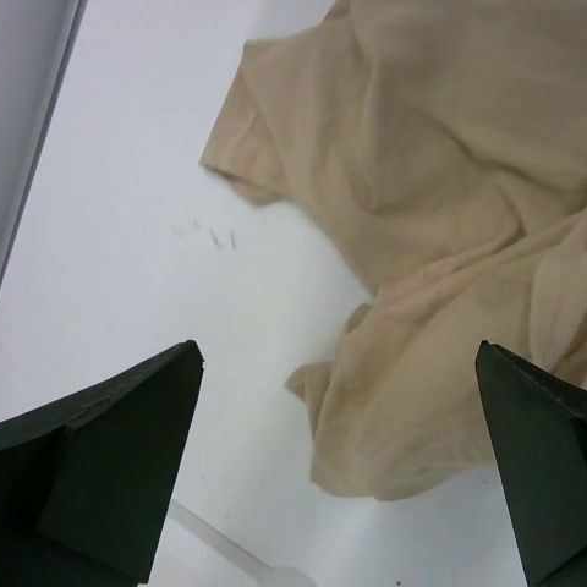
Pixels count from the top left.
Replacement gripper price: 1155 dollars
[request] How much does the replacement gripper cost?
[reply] 1155 dollars
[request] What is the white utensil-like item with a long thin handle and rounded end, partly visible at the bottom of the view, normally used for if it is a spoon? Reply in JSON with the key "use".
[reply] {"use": "stirring, scooping or eating food"}
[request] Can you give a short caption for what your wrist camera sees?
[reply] Crumpled tan cloth on a white surface
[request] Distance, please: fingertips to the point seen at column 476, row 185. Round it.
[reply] about 0.20 metres
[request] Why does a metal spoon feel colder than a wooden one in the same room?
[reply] Metal conducts heat away from your hand faster than wood does.
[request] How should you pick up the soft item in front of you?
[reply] Pinch a raised fold and lift gently
